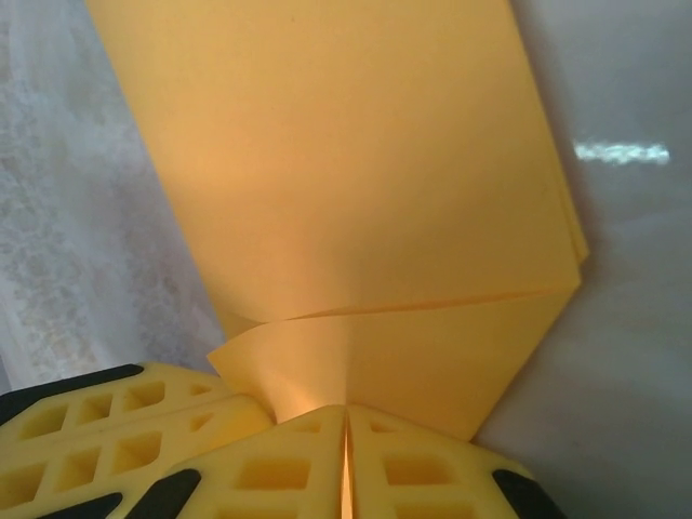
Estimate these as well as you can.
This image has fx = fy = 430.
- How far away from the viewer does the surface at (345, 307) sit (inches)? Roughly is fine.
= 3
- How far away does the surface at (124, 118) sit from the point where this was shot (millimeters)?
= 120
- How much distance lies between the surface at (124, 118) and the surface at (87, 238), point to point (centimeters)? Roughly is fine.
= 7
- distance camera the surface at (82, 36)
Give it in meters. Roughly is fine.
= 0.12
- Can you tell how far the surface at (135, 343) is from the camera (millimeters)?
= 166
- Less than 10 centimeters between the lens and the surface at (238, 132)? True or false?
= true
